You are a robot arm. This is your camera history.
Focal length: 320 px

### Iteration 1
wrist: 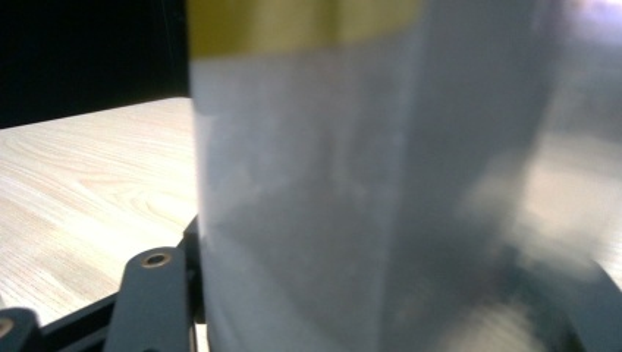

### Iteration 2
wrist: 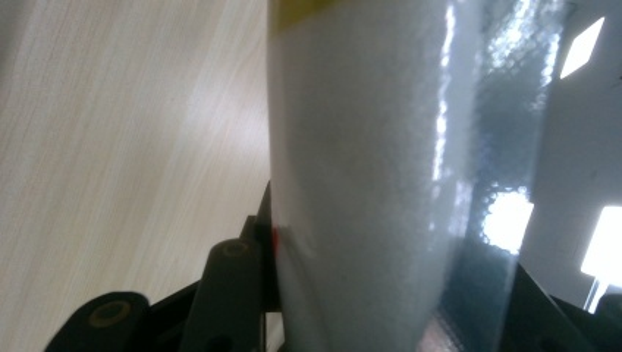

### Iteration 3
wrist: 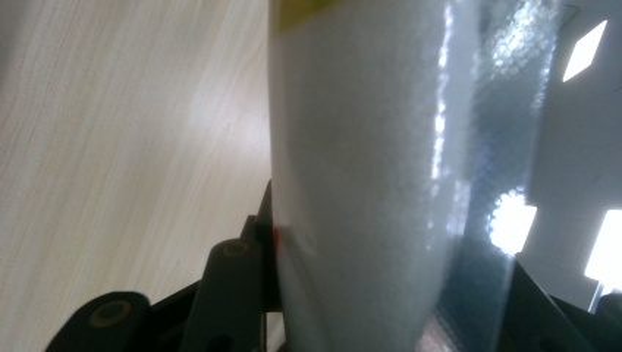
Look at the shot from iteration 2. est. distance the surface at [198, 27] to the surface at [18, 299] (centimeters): 21.3
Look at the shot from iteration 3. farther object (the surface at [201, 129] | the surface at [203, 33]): surface at [201, 129]
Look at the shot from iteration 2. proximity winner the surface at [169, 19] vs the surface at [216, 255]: surface at [216, 255]
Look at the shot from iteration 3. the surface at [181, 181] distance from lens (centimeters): 28.6
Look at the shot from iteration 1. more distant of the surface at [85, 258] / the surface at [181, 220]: surface at [181, 220]
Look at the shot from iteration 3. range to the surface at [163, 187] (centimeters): 26.9
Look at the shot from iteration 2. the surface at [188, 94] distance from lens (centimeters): 26.0
